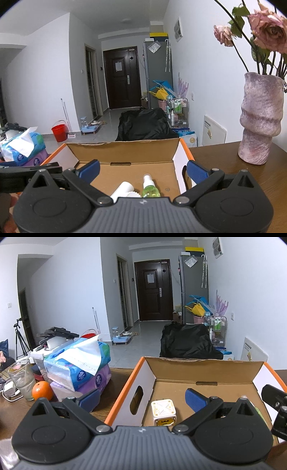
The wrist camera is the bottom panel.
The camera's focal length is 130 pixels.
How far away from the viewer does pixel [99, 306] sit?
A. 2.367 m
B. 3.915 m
A
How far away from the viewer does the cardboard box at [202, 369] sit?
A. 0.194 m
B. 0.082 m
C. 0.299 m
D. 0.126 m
C
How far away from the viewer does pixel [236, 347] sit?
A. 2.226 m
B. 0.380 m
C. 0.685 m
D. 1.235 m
D
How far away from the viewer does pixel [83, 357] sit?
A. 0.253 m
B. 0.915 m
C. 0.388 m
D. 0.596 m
A
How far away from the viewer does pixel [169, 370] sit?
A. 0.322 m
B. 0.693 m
A
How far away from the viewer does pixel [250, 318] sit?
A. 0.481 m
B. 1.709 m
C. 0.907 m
C
